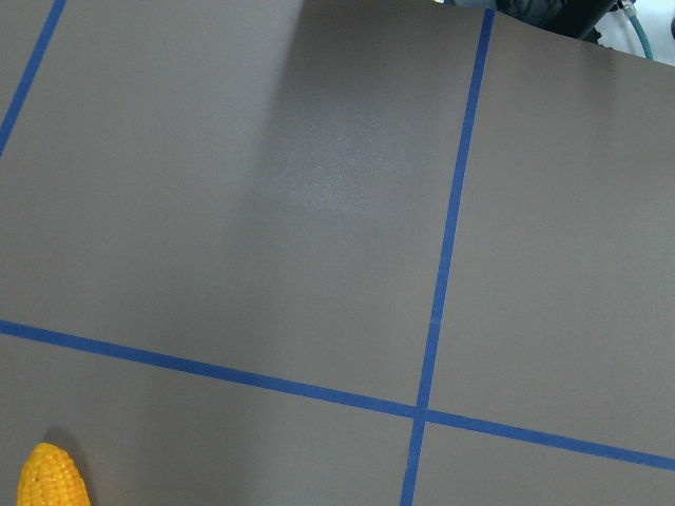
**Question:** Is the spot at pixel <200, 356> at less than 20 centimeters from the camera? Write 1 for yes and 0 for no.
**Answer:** 0

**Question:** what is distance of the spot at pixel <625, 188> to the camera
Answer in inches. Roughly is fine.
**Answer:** about 19 inches

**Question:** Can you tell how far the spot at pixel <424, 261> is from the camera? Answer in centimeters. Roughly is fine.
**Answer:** about 44 centimeters

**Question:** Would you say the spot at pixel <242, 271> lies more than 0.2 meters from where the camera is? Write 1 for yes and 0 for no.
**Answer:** 1

